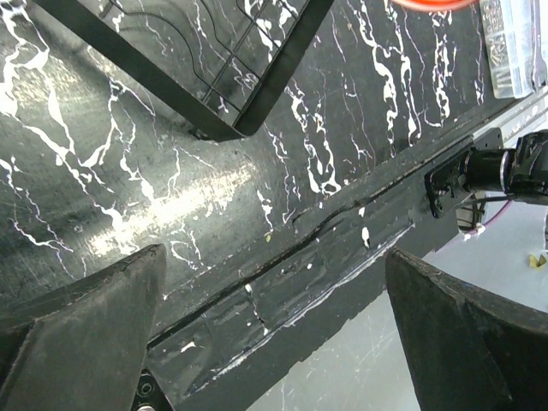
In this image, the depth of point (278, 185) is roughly 37.6 centimetres.
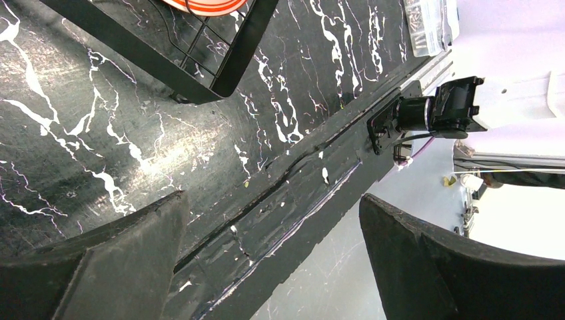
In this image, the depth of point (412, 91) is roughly 59.1 centimetres.
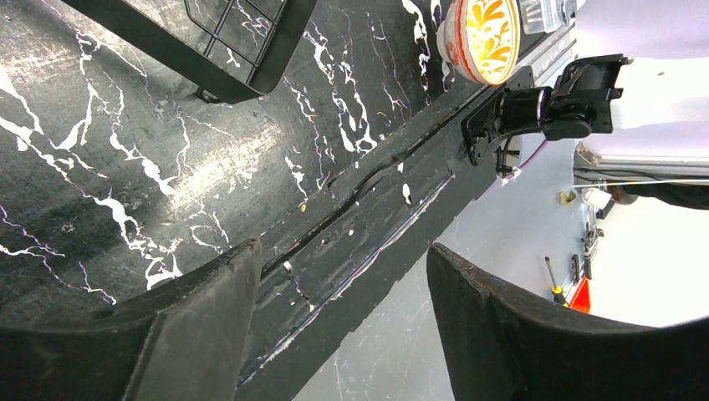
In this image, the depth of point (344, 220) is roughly 36.5 centimetres.
